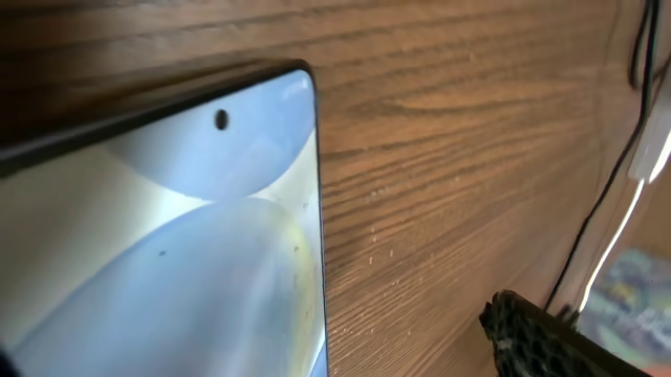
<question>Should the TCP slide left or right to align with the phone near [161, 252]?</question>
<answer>left</answer>
